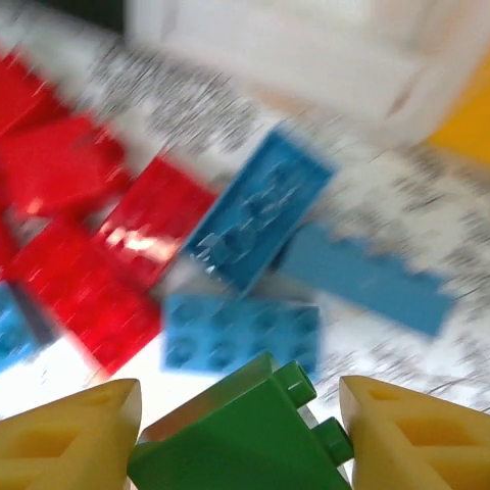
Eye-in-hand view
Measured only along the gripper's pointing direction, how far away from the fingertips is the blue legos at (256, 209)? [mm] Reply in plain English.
In the pointing direction, the distance still to close between the jaws and the blue legos at (256, 209) is 79 millimetres.
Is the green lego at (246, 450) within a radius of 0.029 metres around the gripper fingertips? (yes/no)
yes
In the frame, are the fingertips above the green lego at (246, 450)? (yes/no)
Yes.
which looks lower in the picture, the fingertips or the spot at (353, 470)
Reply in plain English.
The spot at (353, 470) is lower in the picture.
